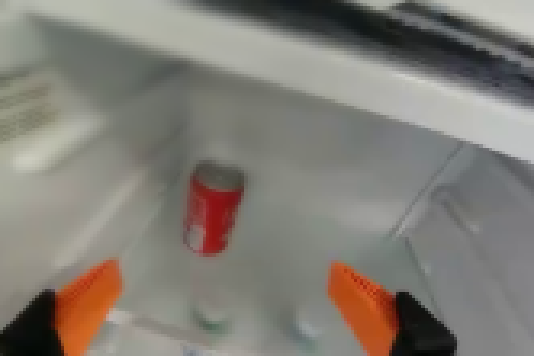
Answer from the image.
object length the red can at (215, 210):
11.1 centimeters
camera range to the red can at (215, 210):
27.0 centimeters
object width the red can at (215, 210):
5.4 centimeters
